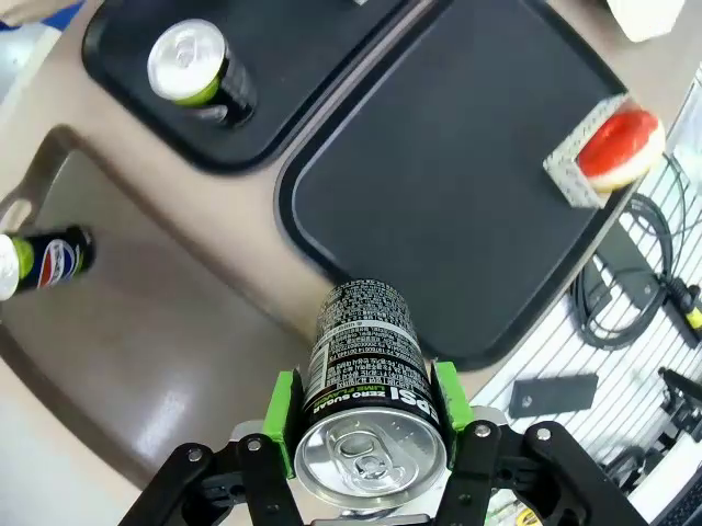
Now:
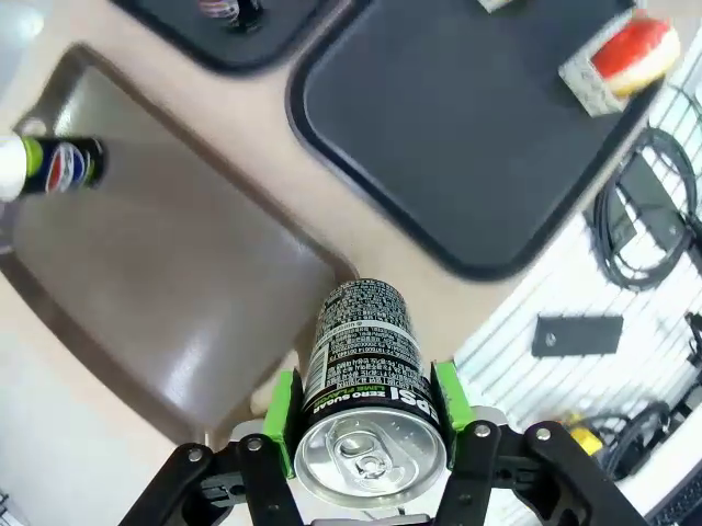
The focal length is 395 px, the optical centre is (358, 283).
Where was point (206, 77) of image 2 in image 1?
[195, 172]
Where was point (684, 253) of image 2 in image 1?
[659, 309]
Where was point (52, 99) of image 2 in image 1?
[36, 178]
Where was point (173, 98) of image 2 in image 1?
[160, 190]
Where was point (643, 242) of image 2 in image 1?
[618, 304]
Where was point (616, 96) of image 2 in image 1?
[598, 193]
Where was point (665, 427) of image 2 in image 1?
[640, 469]
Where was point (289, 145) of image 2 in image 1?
[277, 245]
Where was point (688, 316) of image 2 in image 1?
[661, 370]
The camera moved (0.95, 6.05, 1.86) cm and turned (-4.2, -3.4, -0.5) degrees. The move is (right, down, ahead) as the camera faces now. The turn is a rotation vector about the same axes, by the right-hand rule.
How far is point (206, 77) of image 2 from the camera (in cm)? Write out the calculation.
In image 1: (195, 172)
Lens distortion: too large to triangulate
Estimated depth: about 30.6 cm
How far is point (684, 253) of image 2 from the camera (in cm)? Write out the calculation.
In image 1: (659, 309)
Lens distortion: too large to triangulate
Estimated depth: about 49.6 cm
